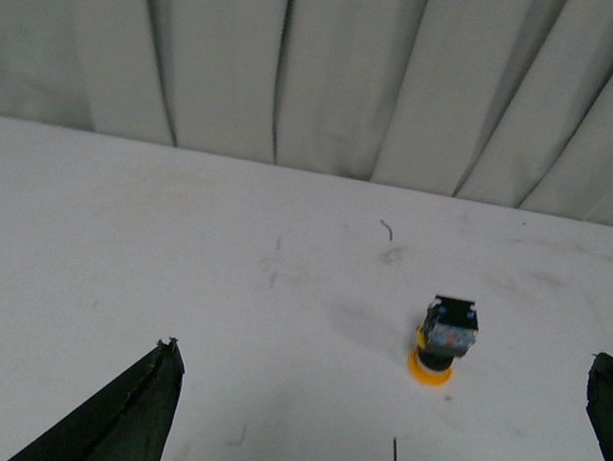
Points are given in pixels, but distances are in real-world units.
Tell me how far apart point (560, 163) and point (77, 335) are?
52.1cm

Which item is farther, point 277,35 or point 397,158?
point 397,158

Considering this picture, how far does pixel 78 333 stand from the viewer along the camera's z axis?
0.41 meters

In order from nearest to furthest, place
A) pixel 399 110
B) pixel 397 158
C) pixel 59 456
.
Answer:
pixel 59 456 < pixel 399 110 < pixel 397 158

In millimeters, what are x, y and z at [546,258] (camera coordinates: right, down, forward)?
(278, 33, 563)

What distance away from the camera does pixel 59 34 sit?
544 millimetres

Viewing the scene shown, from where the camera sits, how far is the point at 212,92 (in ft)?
1.81

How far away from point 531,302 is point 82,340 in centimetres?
42.4

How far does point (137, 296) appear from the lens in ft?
1.47

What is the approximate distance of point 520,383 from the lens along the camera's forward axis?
426mm

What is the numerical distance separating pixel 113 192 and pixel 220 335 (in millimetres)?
224

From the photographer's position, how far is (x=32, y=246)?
1.573ft

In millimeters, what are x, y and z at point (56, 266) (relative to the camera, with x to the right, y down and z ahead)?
(-226, 33, 464)

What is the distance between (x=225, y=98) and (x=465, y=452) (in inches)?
16.48

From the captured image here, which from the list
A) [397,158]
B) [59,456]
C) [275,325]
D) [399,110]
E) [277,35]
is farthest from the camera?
[397,158]

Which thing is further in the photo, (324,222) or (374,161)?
(374,161)

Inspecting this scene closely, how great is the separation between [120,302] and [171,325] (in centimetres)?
5.2

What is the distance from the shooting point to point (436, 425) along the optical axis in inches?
15.17

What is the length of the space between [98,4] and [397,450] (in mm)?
478

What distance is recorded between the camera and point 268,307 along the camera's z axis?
1.499ft

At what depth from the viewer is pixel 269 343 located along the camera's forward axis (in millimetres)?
426

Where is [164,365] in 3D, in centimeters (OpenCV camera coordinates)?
(-2.6, 2.5, 9.2)

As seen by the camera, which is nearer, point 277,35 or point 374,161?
point 277,35
